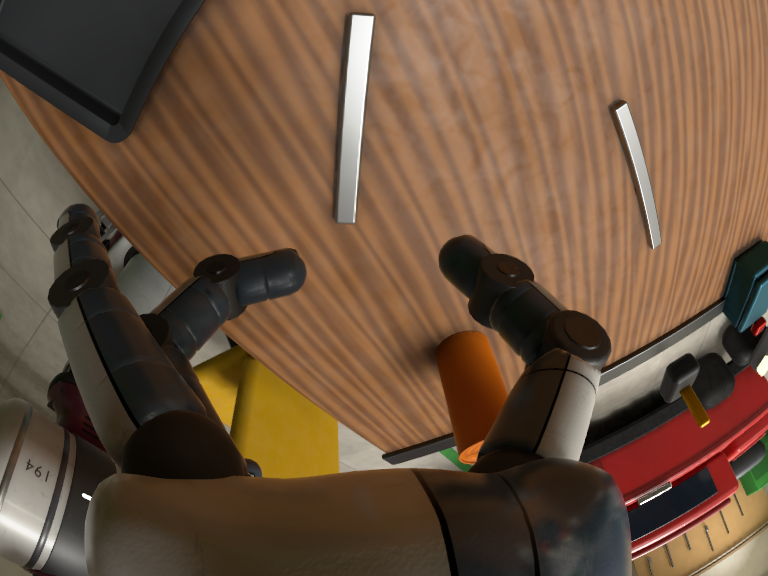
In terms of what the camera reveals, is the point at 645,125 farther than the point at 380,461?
No

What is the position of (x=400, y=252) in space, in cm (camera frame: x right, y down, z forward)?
(2.0, -4.3, 42.1)

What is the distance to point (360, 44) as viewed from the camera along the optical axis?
257mm

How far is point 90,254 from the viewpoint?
6.7 cm

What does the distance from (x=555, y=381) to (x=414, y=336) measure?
0.447 m

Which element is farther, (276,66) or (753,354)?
(753,354)

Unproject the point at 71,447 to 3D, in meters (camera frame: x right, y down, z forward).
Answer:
(-0.413, 0.211, 0.299)

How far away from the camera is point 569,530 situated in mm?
32

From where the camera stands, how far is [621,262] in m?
0.466

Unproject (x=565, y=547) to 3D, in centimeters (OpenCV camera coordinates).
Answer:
(2.1, 3.0, 2.9)

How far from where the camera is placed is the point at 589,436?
3.296 metres

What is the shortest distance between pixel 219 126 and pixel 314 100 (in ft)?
0.326

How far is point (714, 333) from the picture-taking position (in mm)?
2361

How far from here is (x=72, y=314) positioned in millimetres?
50

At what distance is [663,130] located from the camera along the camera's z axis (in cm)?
32.5

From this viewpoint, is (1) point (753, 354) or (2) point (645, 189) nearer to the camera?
(2) point (645, 189)

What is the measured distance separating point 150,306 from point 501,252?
0.659 meters

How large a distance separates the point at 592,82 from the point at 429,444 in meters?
0.757

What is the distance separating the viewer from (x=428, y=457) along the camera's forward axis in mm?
2924

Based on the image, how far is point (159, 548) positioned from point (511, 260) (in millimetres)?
121

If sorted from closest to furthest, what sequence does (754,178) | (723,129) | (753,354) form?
(723,129) → (754,178) → (753,354)

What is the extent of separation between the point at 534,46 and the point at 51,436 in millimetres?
719

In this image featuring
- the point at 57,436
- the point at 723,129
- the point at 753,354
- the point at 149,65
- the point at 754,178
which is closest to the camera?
the point at 149,65
